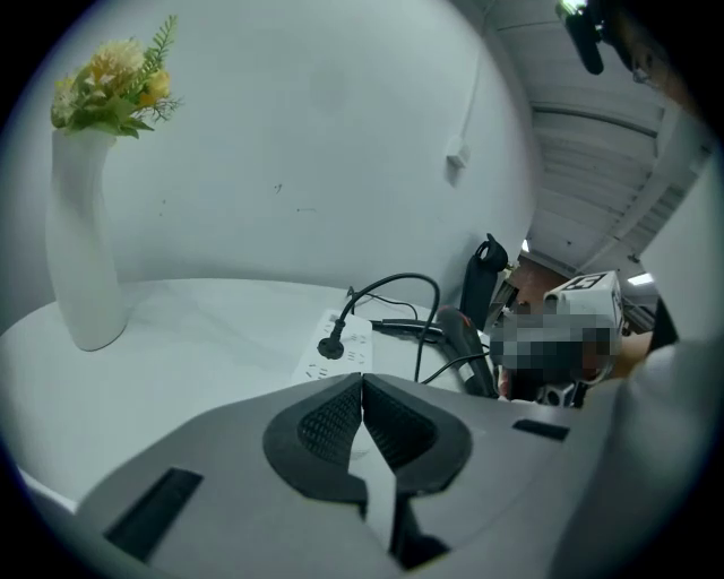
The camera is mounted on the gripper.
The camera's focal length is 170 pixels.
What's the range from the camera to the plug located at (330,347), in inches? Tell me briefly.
It's about 8.0 inches away.

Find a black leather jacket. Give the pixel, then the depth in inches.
This image doesn't seem to have a black leather jacket in it.

